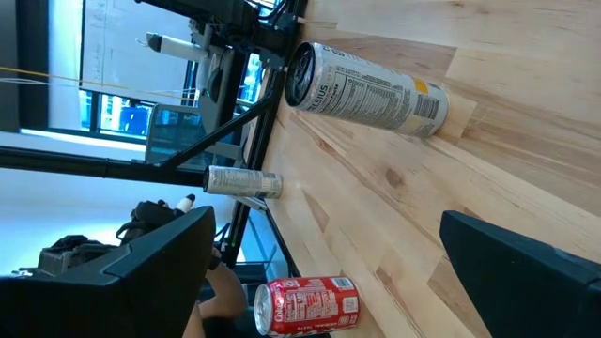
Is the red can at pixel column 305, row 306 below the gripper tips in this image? Yes.
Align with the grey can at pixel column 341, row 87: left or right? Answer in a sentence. Compared with the jaws, the grey can at pixel column 341, row 87 is off to the right.
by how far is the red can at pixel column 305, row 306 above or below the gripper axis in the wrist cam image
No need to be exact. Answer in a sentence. According to the wrist camera, the red can at pixel column 305, row 306 sits relative to the claw's center line at 21 centimetres down.
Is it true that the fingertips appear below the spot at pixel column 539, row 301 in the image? No.
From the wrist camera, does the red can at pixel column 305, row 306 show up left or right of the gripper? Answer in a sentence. Relative to the gripper, the red can at pixel column 305, row 306 is on the left.
